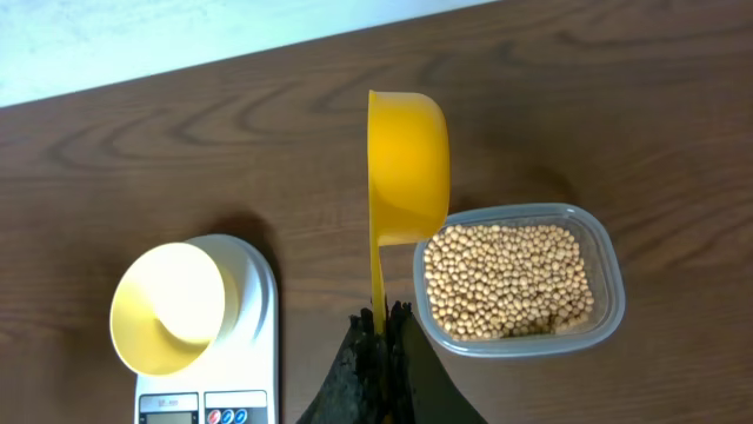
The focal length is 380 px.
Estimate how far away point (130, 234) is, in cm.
47.6
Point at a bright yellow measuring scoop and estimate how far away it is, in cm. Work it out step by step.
Position in the image: (408, 148)
Opposite edges: (370, 212), (446, 212)
Size in pixels = 446 − 370 = 76 px
Actual size ≈ 2.2 cm
Distance from the camera = focal length × actual size ÷ size in pixels = 380 × 2.2 ÷ 76 = 11.0 cm
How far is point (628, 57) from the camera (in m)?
0.43
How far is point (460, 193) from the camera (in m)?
0.41
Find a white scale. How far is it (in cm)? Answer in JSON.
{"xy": [220, 392], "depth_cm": 37.7}
